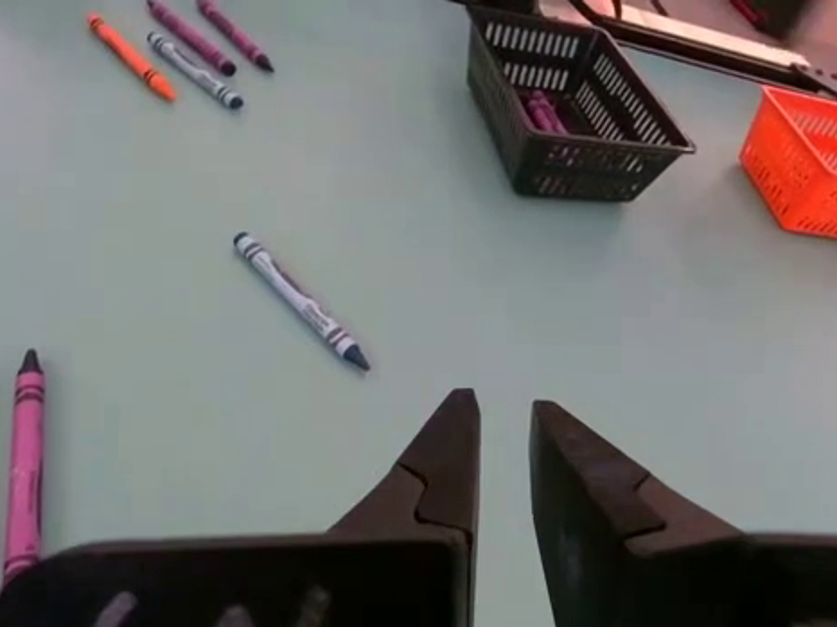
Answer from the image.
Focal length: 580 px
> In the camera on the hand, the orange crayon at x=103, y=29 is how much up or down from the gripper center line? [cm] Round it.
Up: 10 centimeters.
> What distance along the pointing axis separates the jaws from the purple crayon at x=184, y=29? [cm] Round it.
Approx. 31 centimeters.
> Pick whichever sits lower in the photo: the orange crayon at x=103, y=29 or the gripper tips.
The gripper tips.
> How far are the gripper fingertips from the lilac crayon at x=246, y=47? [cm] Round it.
Approx. 36 centimeters.
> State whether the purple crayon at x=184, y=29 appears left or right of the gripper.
Left.
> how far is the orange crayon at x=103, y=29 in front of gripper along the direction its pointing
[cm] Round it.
Approx. 28 centimeters.
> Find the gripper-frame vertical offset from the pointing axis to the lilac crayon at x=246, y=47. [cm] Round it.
Up: 9 centimeters.
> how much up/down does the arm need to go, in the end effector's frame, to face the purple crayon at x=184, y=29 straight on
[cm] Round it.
Up: 10 centimeters.
